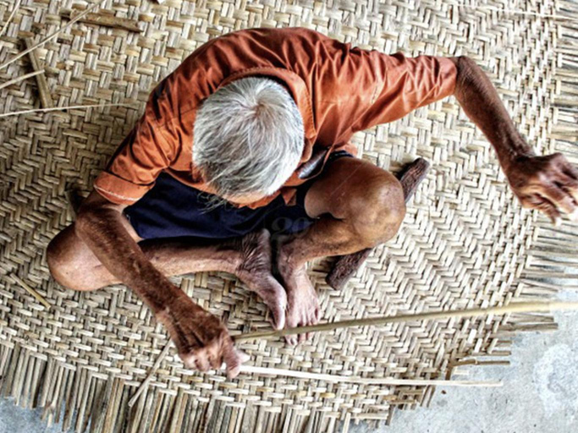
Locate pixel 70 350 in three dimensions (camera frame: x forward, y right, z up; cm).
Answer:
(172, -53, -33)

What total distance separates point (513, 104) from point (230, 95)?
3.20 feet

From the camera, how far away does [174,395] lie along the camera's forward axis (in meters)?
1.74

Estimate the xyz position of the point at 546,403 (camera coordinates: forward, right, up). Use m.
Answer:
(2.01, 0.73, -0.54)

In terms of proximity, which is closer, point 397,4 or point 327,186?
point 327,186

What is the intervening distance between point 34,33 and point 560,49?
1.35 m

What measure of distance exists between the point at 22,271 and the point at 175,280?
0.37m

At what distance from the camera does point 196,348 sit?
3.85 feet

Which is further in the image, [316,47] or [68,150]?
[68,150]

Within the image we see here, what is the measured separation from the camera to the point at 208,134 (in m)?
1.10

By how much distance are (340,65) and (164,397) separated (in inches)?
36.9

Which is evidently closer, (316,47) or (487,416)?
(316,47)

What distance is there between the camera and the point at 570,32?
187cm

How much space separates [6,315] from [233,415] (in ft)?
1.99

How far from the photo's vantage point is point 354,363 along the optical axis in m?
1.76

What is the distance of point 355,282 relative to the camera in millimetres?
1750

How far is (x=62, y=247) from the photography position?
156 centimetres

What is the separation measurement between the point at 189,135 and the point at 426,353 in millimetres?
878

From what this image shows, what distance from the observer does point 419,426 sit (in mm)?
1956

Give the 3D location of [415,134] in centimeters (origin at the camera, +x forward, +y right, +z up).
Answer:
(178, 32, 21)

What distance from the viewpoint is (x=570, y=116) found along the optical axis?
6.05 feet

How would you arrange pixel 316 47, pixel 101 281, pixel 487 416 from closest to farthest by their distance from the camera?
pixel 316 47, pixel 101 281, pixel 487 416

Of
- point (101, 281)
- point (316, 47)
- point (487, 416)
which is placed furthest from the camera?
point (487, 416)
